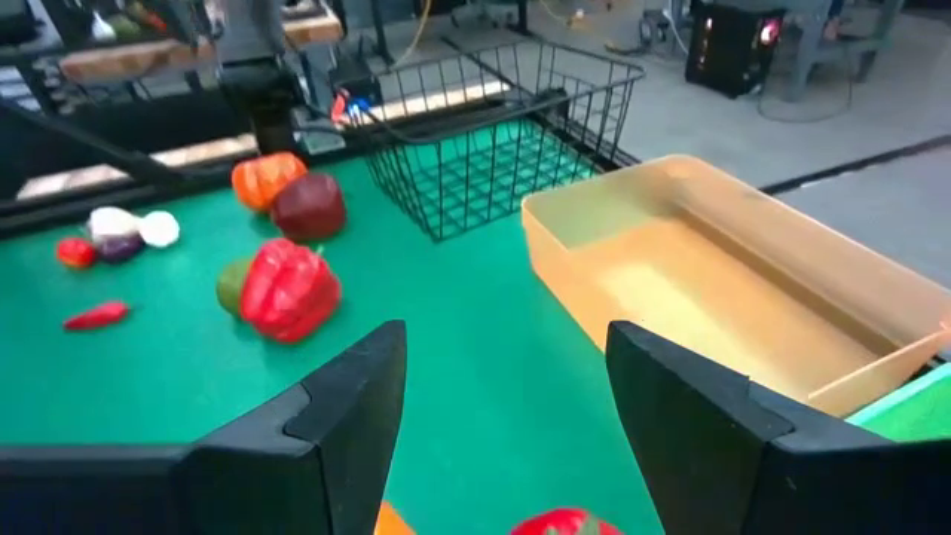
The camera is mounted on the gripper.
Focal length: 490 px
Would a move to the left bring the gripper in line with the red lumpy pepper at (286, 290)? Yes
How far away along the pointing direction is the red lumpy pepper at (286, 290) from the gripper fingertips? No need to be exact. Say it as you would aloud. Ten inches
